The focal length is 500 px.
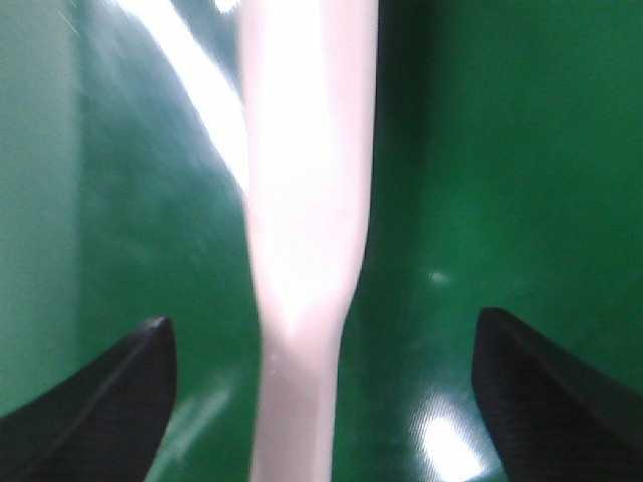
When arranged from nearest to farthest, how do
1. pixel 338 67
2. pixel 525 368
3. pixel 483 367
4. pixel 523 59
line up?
pixel 525 368, pixel 483 367, pixel 338 67, pixel 523 59

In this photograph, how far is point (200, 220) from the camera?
0.717 ft

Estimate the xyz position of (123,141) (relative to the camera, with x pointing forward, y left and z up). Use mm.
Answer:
(219, 88, 37)

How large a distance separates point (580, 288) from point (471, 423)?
72mm

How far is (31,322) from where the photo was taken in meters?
0.235

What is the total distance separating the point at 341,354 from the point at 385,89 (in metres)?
0.113

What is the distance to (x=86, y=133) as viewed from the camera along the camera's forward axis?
0.221 meters

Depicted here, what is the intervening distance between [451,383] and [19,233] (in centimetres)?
20.5

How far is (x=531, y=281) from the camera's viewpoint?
0.201 metres

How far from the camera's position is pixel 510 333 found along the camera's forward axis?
0.109 m

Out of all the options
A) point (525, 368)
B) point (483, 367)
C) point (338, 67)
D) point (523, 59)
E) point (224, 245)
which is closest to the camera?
point (525, 368)

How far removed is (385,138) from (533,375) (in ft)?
0.415

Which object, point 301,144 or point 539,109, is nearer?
point 301,144

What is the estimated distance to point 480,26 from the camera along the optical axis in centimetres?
19.2

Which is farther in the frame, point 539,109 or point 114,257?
point 114,257

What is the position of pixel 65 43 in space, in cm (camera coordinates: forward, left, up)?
(21.6, 11.1, 7.9)

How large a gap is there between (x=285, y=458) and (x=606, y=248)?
144 millimetres

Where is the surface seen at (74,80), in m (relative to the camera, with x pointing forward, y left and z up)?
(0.218, 0.108, 0.063)

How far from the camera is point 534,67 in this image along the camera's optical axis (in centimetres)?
19.2

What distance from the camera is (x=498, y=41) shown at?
19.2cm

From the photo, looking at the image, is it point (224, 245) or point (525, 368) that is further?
point (224, 245)

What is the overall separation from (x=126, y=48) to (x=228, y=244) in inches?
3.70

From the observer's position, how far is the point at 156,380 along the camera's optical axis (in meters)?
0.110
